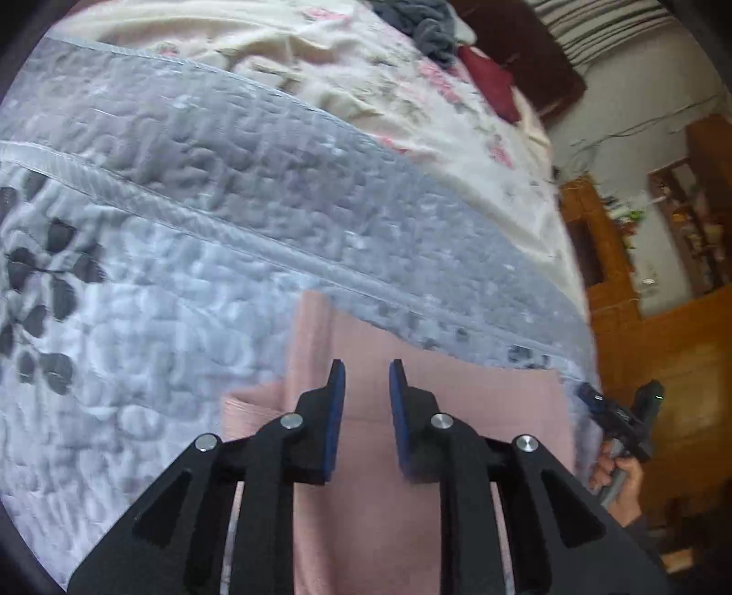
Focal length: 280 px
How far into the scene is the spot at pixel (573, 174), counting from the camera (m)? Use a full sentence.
The distance from the camera to the spot at pixel (573, 174) is 1.593 m.

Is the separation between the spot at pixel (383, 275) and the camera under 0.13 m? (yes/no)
no

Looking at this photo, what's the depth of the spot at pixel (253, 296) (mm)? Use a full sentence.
The z-distance from the camera to the spot at pixel (253, 296) is 160 mm.

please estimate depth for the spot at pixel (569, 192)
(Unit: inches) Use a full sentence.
From where the picture was taken, the spot at pixel (569, 192) is about 66.0 in away.

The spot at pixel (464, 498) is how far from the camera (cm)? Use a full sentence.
The spot at pixel (464, 498) lies at roughly 4.9 cm from the camera.

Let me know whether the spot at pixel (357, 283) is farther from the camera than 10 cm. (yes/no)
yes

